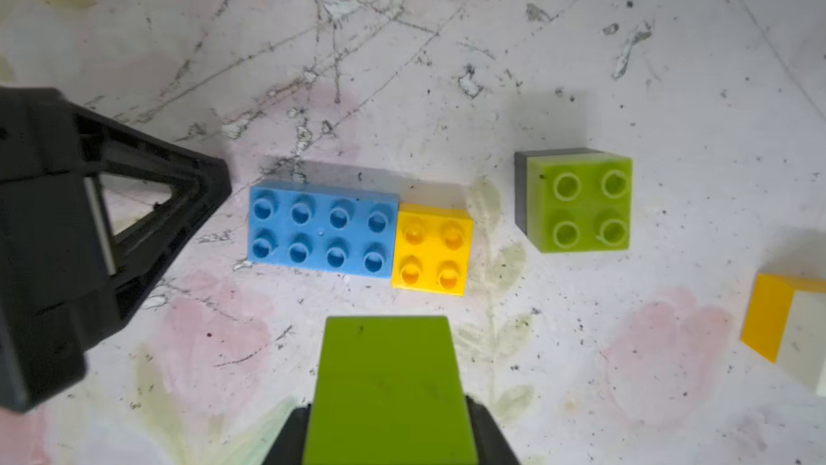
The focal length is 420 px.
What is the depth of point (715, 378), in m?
0.20
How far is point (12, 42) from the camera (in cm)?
19.3
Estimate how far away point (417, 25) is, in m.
0.18
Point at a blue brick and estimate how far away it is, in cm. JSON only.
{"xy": [321, 228], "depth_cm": 17.6}
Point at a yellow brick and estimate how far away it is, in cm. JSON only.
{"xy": [432, 254], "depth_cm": 17.5}
